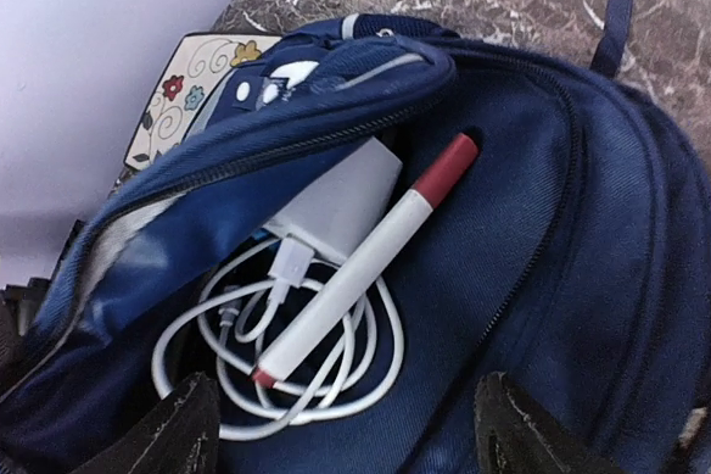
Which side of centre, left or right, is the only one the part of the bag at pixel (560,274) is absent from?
left
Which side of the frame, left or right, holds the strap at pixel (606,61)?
right
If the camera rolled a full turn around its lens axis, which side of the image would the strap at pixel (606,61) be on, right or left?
right
